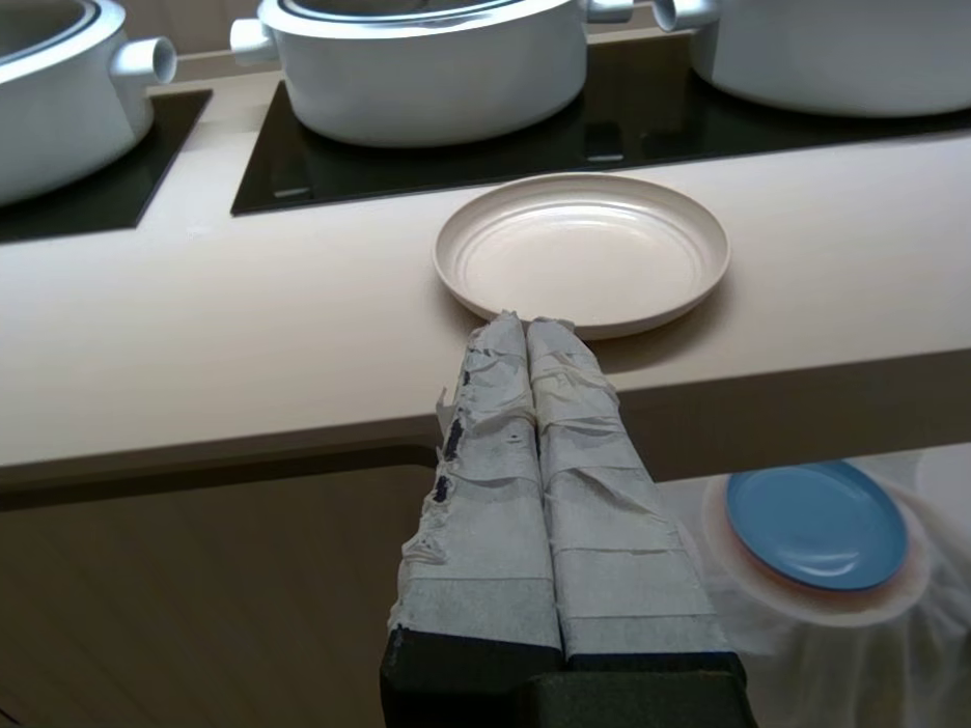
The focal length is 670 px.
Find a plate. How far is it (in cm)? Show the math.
Location: (815, 516)
Endpoints: (739, 537), (903, 519)
Apparent span = sqrt((903 - 739)**2 + (537 - 519)**2) = 165 px
Actual span ~ 19.7 cm
Distance = focal length * actual span / apparent span = 670 * 19.7 / 165 = 80.0 cm
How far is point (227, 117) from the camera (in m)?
0.766
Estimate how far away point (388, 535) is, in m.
0.443
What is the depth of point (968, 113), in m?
0.628
